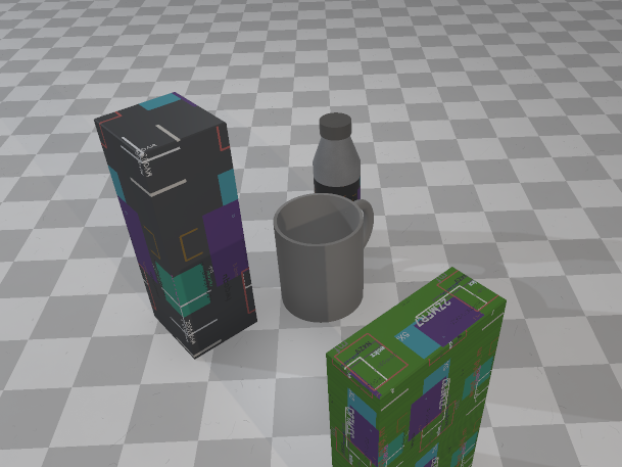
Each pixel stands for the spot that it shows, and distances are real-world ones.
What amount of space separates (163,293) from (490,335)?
0.943 ft

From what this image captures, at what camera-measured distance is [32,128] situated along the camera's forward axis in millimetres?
886

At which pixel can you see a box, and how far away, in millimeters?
(410, 409), 292 millimeters

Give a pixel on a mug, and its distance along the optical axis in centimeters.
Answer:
(326, 267), 50.7 centimeters

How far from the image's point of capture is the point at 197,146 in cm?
42.4

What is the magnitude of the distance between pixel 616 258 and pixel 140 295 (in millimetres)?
480

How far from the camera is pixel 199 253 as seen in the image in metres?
0.469

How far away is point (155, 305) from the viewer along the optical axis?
1.781 ft

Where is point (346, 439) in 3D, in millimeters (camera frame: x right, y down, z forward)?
(19, 110, 316)

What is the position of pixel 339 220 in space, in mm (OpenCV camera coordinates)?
(27, -12, 564)

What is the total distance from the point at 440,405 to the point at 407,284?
0.269 meters

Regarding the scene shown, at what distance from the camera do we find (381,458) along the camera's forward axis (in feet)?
0.975

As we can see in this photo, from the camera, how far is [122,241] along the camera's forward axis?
66.1 cm

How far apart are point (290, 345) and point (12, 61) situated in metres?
0.859

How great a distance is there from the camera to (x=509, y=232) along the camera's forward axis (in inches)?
25.12

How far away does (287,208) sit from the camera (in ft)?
1.793
